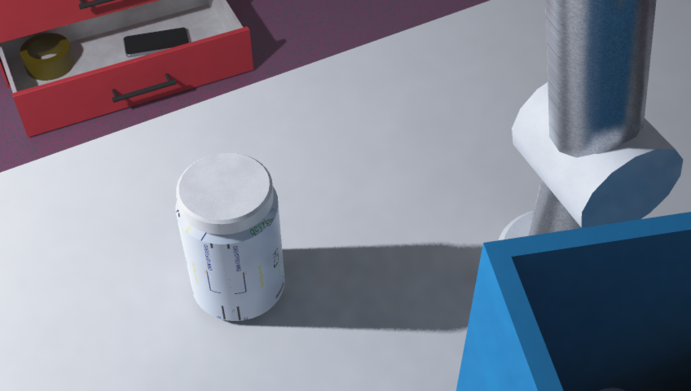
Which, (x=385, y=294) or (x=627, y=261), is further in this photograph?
(x=385, y=294)

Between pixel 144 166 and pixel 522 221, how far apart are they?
13.07 inches

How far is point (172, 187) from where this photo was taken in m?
0.781

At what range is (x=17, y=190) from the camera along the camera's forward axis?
0.779 meters

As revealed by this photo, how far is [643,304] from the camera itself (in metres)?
0.510

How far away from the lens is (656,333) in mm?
539

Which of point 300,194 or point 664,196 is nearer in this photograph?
point 664,196

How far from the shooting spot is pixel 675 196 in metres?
0.774

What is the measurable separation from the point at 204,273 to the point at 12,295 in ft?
0.566

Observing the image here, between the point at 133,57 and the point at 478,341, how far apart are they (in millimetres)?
1712

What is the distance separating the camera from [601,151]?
558 mm

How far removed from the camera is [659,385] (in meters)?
0.592

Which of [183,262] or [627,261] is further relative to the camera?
[183,262]

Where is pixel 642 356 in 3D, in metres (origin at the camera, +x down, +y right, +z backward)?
(0.099, 0.183, -0.557)

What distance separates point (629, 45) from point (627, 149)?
0.086 m

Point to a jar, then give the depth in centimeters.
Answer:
(231, 235), 61.3 centimeters

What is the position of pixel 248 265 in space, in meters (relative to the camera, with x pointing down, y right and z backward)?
(0.050, -0.068, -0.637)

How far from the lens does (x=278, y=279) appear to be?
680 millimetres
